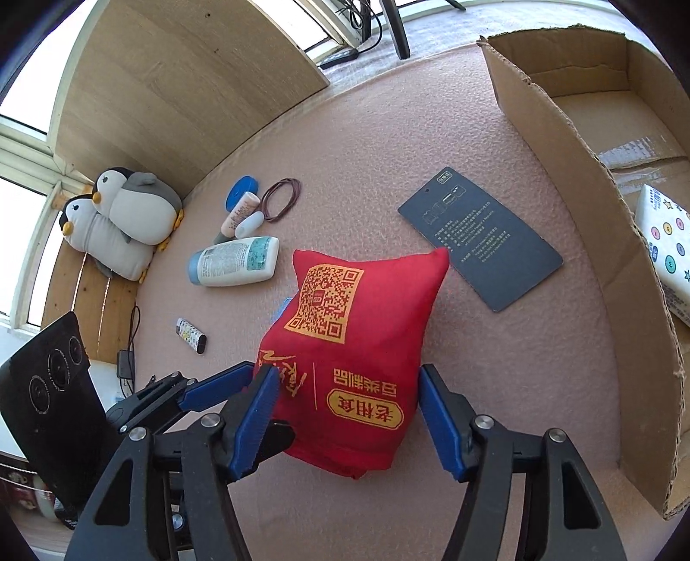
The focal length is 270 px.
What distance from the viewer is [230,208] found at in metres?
0.28

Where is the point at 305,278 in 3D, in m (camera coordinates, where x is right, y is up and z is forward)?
(-0.020, 0.011, 0.130)

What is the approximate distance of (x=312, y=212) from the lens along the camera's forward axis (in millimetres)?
218

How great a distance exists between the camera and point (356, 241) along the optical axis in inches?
7.25

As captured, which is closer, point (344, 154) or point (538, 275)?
point (538, 275)

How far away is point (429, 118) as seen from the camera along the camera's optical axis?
173 mm

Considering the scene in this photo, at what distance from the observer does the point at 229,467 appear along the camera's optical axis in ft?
0.20

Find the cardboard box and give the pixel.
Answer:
(604, 242)

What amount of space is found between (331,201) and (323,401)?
159 mm

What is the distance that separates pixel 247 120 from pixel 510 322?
426 millimetres

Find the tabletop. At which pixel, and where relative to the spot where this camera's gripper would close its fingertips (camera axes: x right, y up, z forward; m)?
(388, 143), offset (0.034, 0.165, 0.060)

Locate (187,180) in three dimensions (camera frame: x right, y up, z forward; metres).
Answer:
(-0.319, 0.239, 0.427)

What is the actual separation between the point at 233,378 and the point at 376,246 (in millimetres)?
127

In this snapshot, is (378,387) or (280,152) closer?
(378,387)

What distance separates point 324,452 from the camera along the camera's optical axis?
0.11 m

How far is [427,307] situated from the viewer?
0.351 ft

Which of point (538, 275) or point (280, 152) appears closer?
point (538, 275)

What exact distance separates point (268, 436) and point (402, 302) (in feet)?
0.27

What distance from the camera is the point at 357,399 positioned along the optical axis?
103mm
